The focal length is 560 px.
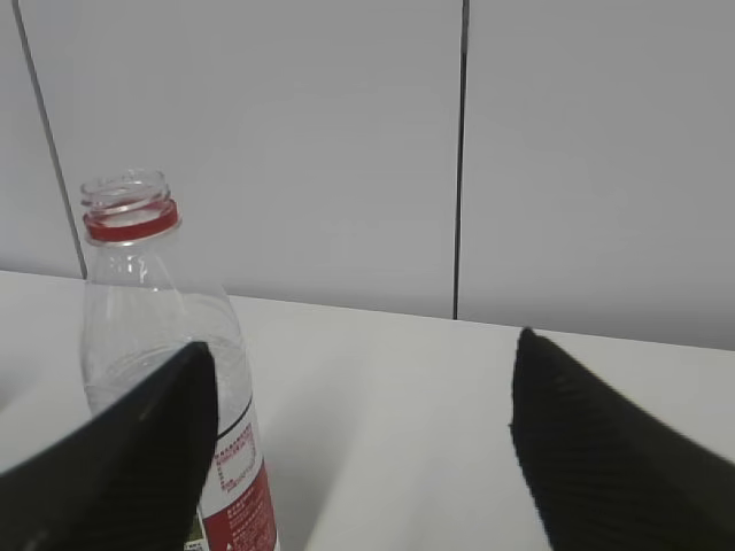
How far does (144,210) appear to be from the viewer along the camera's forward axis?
198mm

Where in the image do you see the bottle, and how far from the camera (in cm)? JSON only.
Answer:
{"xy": [163, 320], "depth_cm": 20.6}

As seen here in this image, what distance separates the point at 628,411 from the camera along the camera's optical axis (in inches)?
3.46

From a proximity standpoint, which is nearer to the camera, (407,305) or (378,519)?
(378,519)

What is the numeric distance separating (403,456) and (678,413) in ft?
0.630

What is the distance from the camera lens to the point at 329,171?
53.3 cm

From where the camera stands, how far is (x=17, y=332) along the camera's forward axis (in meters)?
0.538

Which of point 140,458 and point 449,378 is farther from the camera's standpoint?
point 449,378

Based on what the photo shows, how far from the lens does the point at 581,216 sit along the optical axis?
48.7 cm

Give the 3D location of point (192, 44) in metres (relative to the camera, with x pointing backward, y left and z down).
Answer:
(-0.515, 0.161, -0.192)

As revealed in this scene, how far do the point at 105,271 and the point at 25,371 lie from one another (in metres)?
0.353

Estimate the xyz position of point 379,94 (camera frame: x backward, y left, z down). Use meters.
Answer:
(-0.484, -0.008, -0.138)

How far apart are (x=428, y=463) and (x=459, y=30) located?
32.0cm

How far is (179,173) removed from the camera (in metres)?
0.584

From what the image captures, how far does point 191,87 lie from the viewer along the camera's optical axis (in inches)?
21.01

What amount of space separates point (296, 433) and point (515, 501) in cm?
14.7

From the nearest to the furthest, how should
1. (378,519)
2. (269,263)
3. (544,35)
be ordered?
(378,519) → (544,35) → (269,263)

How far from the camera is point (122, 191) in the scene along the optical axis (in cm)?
20.0
